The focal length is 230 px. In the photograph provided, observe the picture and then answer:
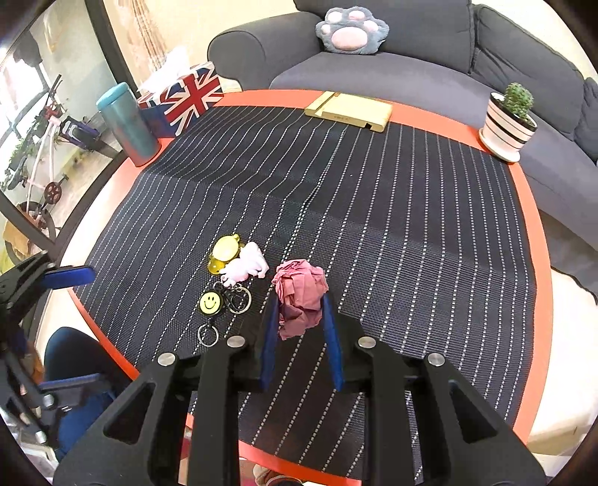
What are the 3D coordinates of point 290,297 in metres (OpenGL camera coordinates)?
(-0.004, -0.029, -0.118)

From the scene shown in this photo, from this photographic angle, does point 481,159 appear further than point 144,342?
Yes

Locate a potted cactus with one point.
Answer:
[508,120]

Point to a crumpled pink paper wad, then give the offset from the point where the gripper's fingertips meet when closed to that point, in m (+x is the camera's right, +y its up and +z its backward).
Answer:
(301,295), offset (0.000, 0.009, 0.012)

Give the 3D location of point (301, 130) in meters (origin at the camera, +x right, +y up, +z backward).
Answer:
(0.004, 0.163, -0.309)

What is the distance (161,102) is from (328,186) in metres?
0.330

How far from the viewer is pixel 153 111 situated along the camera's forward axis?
0.305 meters

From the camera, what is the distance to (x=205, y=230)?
236mm

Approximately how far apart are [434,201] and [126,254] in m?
0.377

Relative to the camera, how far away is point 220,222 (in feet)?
0.777

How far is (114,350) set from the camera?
173 millimetres

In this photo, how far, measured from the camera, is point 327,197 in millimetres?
236

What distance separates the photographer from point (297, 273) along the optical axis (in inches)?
4.82

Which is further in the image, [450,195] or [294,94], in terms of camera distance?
[294,94]

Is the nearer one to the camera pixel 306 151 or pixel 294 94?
pixel 306 151

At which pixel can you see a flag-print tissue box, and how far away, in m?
(183, 97), 0.333 m

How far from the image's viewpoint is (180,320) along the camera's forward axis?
0.188 metres

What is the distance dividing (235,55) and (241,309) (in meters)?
0.691

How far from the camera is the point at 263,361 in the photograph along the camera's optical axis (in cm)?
7.3

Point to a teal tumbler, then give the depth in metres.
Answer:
(127, 123), 0.265 metres

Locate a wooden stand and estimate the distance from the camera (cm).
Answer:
[350, 110], 30.4 cm

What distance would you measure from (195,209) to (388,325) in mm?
238
